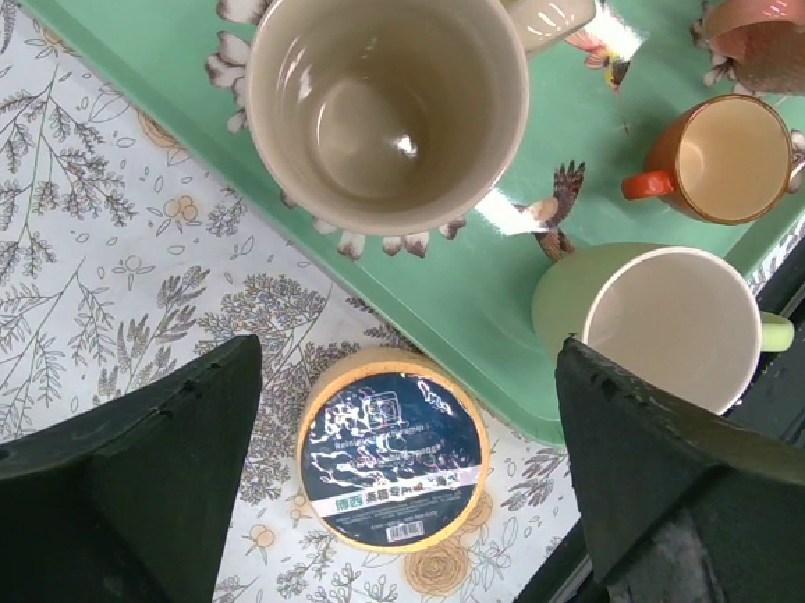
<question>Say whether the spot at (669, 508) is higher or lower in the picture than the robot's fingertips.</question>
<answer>lower</answer>
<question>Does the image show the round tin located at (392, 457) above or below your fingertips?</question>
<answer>below</answer>
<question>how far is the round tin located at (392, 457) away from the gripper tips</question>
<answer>18.0 cm</answer>
